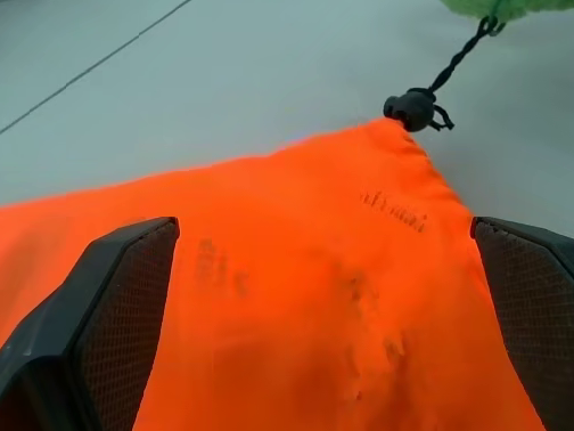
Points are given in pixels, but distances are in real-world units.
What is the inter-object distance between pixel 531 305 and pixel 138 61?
0.24m

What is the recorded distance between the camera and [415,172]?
0.534 ft

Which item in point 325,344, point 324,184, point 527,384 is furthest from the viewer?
point 324,184

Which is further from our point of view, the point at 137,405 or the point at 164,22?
the point at 164,22

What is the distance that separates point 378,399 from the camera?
0.396 ft

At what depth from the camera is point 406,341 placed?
0.408ft

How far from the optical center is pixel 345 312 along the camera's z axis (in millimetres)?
133

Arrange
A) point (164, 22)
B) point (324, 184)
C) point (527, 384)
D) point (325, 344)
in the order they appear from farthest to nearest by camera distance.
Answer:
point (164, 22) → point (324, 184) → point (325, 344) → point (527, 384)

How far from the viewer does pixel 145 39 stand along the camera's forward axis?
26.6 centimetres

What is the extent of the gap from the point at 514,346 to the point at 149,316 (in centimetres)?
7.0

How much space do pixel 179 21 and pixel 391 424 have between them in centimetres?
25.5

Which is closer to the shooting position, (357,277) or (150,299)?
(150,299)

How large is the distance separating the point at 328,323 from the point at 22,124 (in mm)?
190

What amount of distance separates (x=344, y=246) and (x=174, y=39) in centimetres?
18.6

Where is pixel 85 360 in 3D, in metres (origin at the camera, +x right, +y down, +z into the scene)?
(-0.027, 0.020, 0.061)

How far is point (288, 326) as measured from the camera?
5.12 inches

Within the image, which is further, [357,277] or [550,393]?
[357,277]

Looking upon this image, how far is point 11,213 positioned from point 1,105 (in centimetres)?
9.7

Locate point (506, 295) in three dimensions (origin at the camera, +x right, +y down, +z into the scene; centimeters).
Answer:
(4.4, 1.6, 9.1)

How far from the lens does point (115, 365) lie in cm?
7.0

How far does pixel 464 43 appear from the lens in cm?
24.1

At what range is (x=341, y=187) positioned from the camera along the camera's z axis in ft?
0.54

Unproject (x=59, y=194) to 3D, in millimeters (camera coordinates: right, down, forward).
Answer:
(-99, -9, 195)
